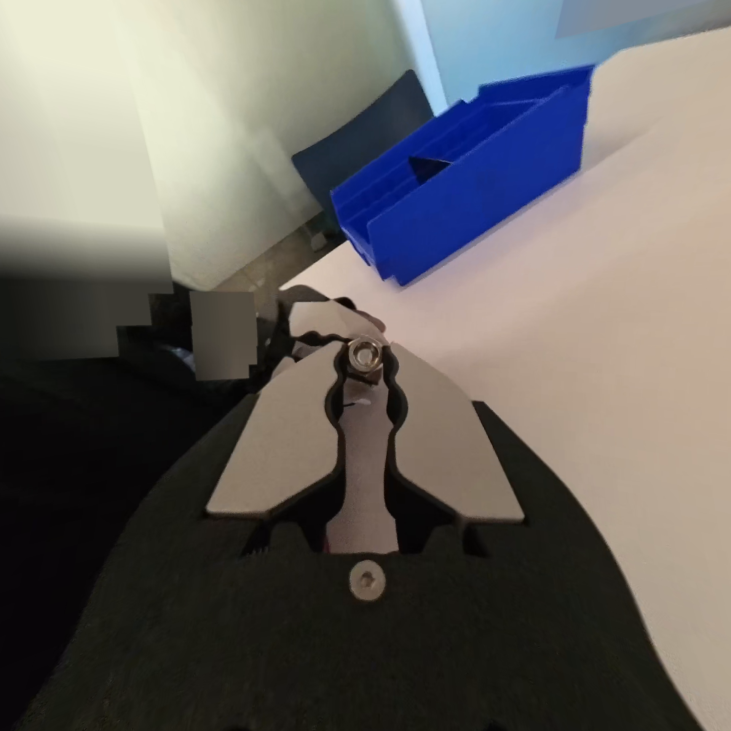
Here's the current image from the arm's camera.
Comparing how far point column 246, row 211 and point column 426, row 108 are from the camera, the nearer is point column 426, row 108.
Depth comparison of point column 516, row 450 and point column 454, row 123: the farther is point column 454, row 123.
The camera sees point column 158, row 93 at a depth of 0.915 m.
